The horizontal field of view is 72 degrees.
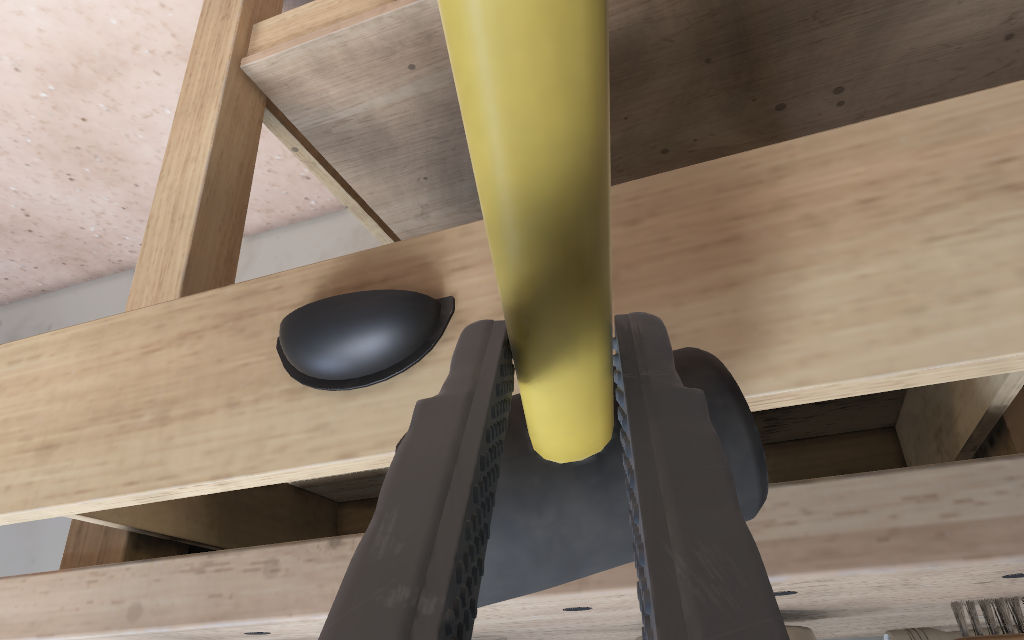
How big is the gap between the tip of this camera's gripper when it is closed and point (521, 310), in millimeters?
32

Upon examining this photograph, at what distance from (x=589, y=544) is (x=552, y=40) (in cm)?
13.9

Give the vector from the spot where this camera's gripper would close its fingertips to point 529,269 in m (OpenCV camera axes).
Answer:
(-0.009, -0.016, -0.040)

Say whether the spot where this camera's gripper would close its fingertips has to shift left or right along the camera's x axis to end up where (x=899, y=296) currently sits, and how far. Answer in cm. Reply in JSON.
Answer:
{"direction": "right", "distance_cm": 13.7}

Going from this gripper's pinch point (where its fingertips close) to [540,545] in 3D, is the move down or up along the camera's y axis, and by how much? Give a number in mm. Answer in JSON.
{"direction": "down", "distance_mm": 54}

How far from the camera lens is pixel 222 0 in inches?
35.55

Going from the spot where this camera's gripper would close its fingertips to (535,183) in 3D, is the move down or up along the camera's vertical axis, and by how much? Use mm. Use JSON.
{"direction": "up", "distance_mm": 29}

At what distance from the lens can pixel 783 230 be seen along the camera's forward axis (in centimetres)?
30.0

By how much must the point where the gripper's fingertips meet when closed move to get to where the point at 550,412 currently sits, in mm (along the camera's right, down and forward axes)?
(-3, 15, 1)

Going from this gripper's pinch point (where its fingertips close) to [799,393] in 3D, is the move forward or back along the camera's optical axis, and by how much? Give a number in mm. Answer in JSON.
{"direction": "forward", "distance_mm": 105}

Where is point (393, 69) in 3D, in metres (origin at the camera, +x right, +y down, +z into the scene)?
(-0.145, -0.307, 0.860)

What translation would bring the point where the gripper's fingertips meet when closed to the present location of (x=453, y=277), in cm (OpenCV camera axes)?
(-4.2, -2.8, 18.6)

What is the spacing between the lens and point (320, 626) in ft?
1.573

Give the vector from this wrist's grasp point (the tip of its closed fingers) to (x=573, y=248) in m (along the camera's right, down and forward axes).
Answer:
(-0.001, -0.020, -0.042)

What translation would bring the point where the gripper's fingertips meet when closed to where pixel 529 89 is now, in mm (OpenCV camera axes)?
(-10, -39, -69)

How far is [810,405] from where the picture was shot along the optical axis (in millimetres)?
589

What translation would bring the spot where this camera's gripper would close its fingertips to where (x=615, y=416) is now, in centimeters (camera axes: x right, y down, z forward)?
(1.7, 2.0, 2.7)

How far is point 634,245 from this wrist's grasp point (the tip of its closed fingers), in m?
0.167

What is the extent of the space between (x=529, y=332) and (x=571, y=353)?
12 millimetres
